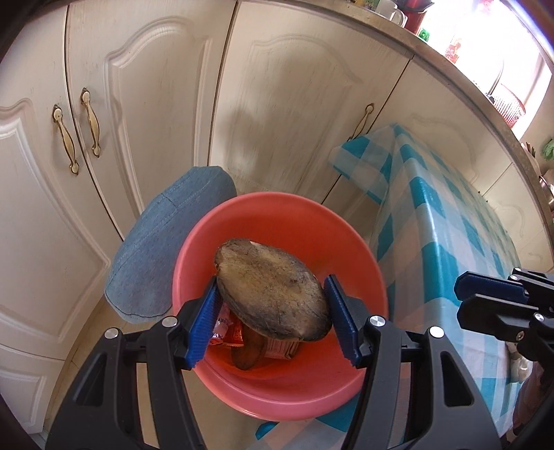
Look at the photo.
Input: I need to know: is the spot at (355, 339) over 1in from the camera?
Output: yes
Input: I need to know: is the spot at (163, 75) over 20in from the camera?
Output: no
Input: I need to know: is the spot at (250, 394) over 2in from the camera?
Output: yes
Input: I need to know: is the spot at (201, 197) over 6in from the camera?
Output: yes
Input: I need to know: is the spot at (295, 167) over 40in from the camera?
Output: no
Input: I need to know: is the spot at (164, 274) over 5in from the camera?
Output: yes
